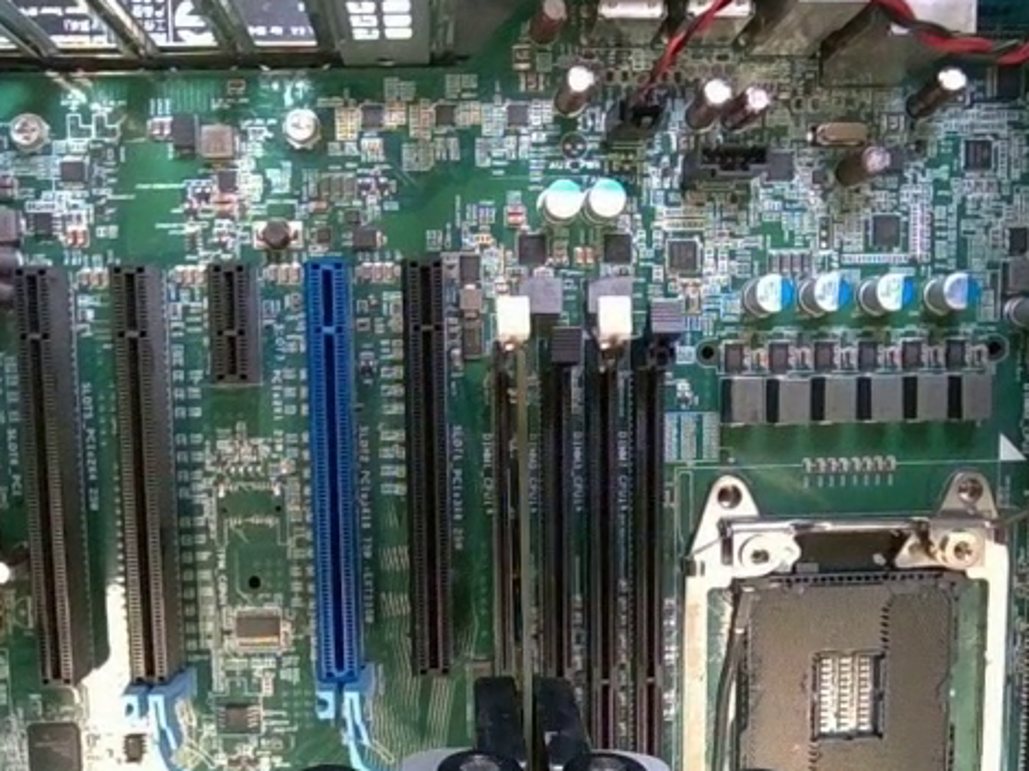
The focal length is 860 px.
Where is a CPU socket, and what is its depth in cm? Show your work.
Pixel: (846, 666)
Opposite edges: (684, 656), (1003, 659)
Size in the image = √((1003 − 684)² + (659 − 656)²) = 319 px
Physical size ≈ 7.7 cm
Distance = focal length × physical size ÷ size in the image = 860 × 7.7 ÷ 319 = 20.8 cm
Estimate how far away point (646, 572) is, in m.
0.194
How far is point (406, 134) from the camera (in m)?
0.188
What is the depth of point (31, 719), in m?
0.196
